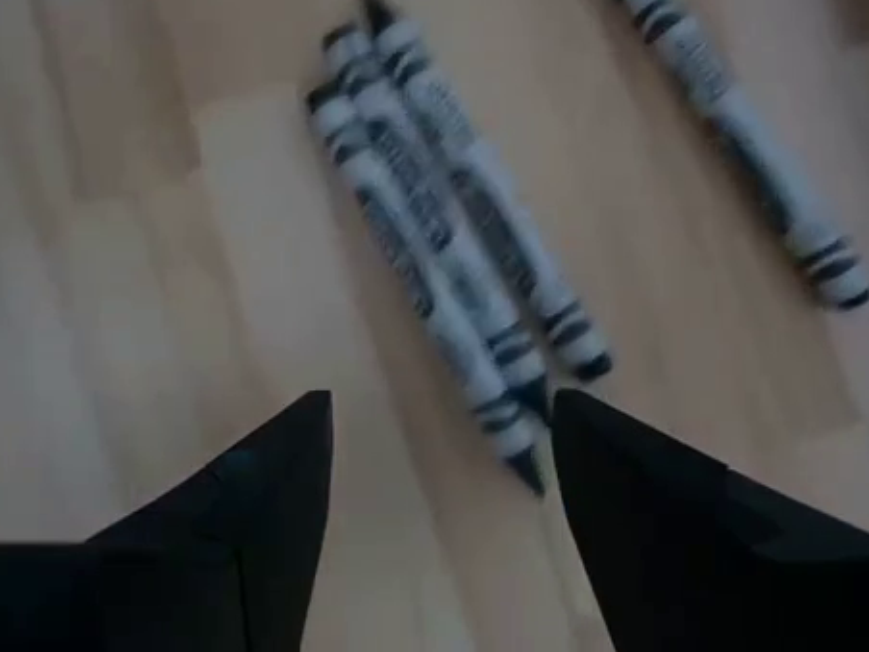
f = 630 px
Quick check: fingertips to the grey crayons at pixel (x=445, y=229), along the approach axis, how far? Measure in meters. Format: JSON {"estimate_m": 0.023}
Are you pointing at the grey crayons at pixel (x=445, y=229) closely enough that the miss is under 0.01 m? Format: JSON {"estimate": false}
